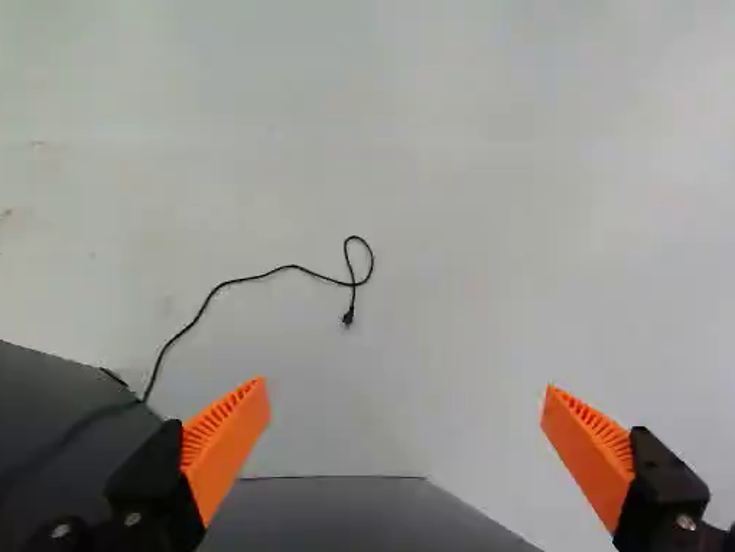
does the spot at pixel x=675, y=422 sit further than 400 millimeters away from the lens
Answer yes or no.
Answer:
Yes.
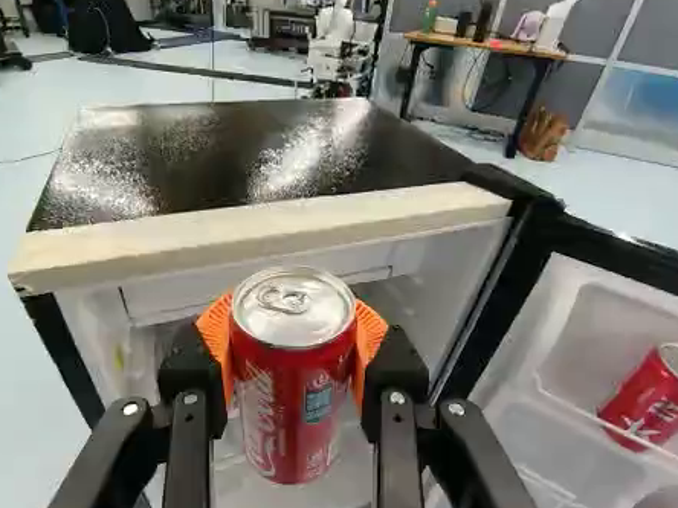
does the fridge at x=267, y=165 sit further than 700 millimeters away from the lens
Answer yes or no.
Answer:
No.
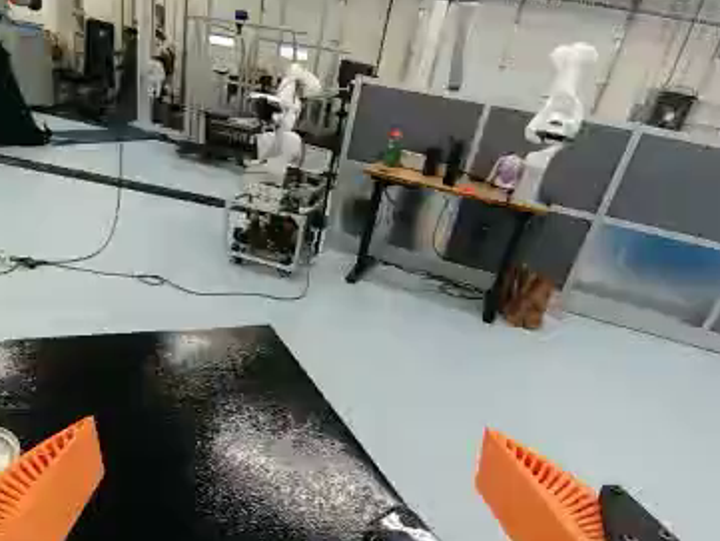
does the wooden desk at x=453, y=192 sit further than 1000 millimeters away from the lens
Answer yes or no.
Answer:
Yes.
